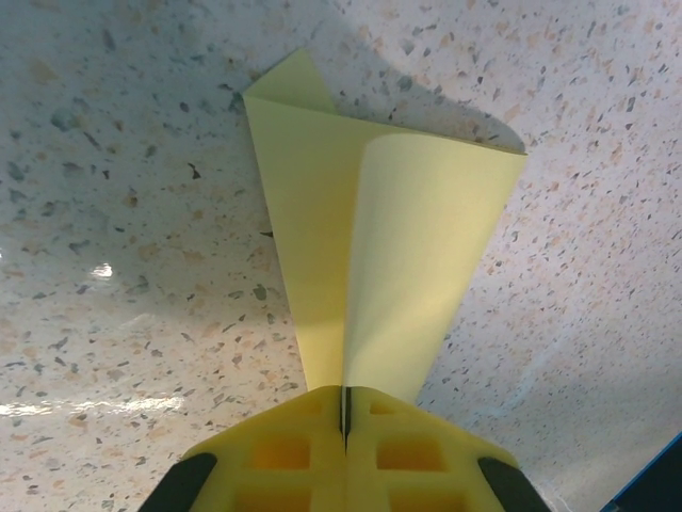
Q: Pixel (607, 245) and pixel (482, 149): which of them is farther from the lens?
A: Pixel (607, 245) is more distant.
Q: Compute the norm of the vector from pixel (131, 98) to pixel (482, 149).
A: About 8.2 centimeters apart.
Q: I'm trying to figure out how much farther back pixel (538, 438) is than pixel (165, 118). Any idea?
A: Roughly 18.6 centimeters.
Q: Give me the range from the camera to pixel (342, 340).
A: Somewhere near 12.2 centimeters.
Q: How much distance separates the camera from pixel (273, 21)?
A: It's roughly 7.2 centimeters from the lens.
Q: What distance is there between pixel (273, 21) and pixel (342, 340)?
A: Just about 8.4 centimeters.
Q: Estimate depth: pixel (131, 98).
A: I'd say 6.8 centimeters.
